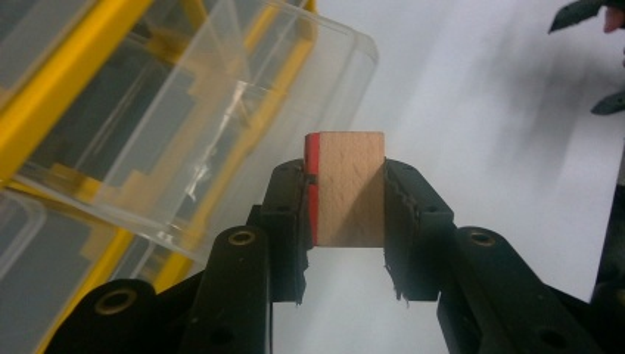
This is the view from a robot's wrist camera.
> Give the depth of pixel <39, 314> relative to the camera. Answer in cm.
The z-distance from the camera to pixel <39, 314> is 16.3cm.
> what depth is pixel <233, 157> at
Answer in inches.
Pixel <233, 157> appears at a camera distance of 12.0in.
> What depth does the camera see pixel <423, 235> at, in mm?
Pixel <423, 235> is at a depth of 69mm.
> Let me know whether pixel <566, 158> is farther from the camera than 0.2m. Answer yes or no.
yes
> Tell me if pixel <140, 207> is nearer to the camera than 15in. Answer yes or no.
yes
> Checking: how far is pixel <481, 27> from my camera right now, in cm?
The z-distance from the camera to pixel <481, 27> is 38.5cm.
